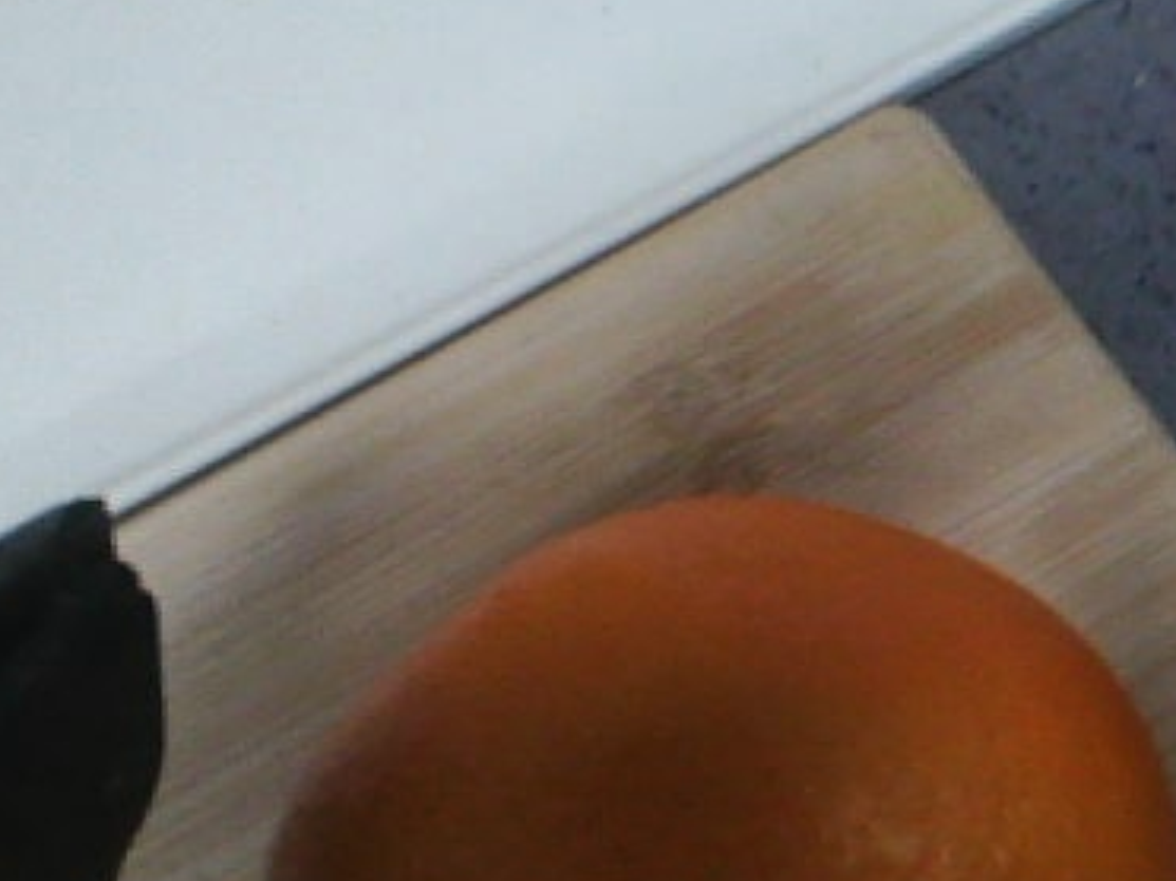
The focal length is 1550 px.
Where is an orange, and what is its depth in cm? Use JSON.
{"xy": [752, 812], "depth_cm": 10.7}
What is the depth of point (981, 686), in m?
0.12
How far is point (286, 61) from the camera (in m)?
0.21
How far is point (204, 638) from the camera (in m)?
0.17
